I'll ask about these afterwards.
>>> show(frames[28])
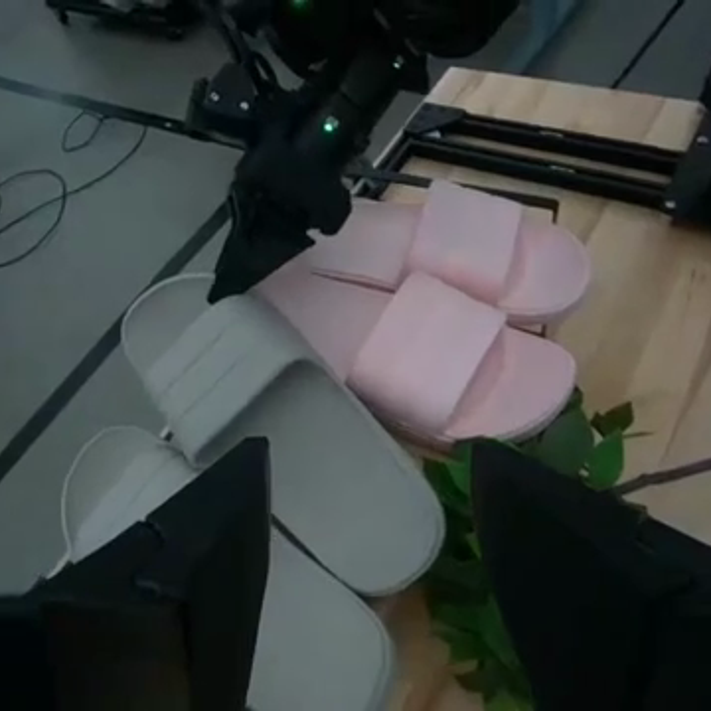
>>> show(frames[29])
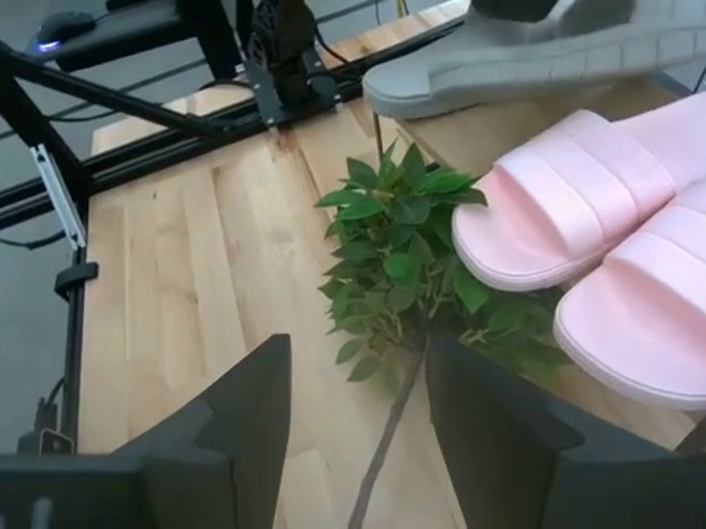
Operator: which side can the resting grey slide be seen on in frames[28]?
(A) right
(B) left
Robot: (B) left
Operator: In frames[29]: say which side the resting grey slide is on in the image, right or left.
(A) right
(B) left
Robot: (A) right
